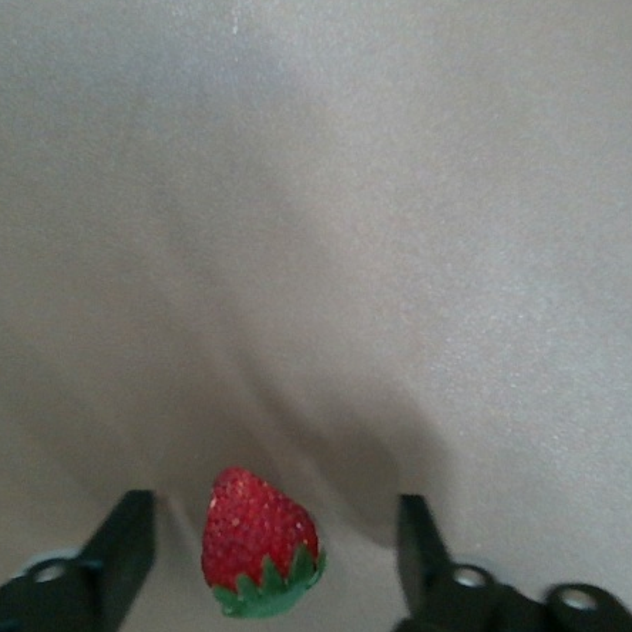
Measured across, the small red strawberry comes to 1.2 inches.
